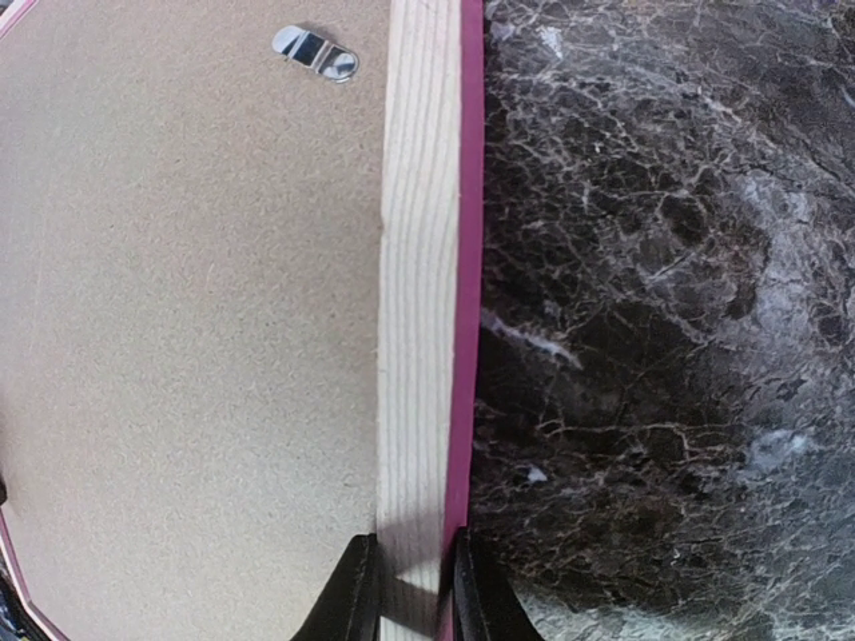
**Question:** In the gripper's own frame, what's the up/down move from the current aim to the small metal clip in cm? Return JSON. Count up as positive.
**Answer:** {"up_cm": 10.6}

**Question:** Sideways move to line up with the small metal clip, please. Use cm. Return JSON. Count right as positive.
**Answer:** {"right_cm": -2.8}

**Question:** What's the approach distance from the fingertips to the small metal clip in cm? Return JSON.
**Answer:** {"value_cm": 5.1}

